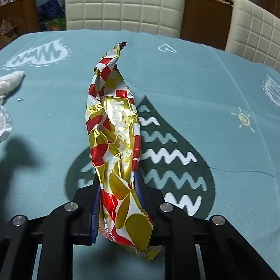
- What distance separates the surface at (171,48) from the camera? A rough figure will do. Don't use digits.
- Thirty-six centimetres.
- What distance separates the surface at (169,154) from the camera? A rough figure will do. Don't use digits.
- Eighteen centimetres.
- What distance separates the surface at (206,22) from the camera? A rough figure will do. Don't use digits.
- Forty-seven centimetres.
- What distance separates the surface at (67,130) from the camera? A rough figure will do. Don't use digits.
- Eighteen centimetres.
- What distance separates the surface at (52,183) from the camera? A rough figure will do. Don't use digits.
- Fourteen centimetres.
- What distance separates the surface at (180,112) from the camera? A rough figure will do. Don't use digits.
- Twenty-two centimetres.
